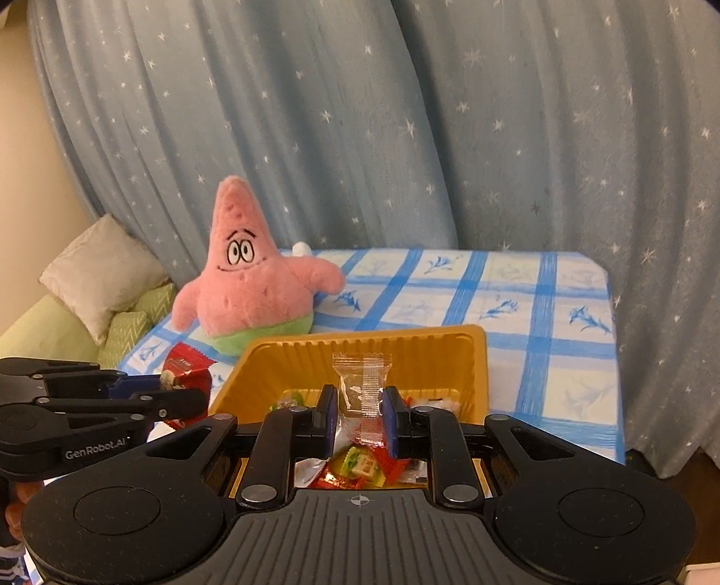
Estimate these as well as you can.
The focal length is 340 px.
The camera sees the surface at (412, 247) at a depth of 63.1 cm.
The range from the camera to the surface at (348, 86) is 48.6 cm.
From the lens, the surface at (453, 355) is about 33.0 cm away.
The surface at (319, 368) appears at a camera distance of 38.7 cm.
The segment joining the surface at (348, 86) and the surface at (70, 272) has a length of 122.0 cm.
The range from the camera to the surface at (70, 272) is 97.7 cm.
